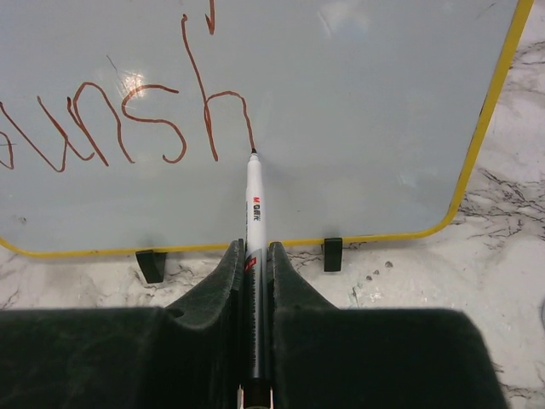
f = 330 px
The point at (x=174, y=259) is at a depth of 28 cm.
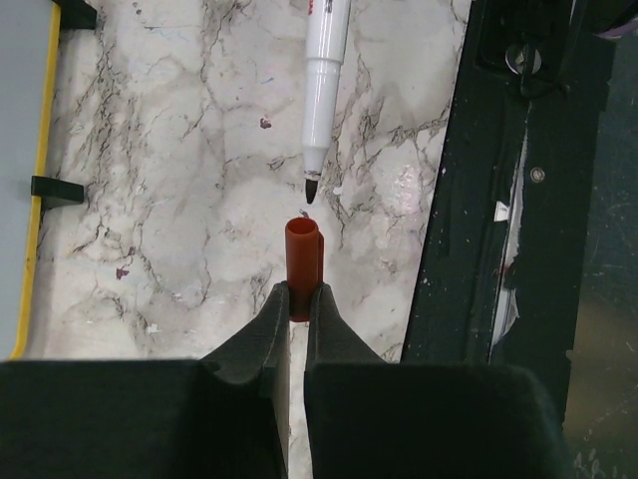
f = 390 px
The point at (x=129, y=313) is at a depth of 27 cm.
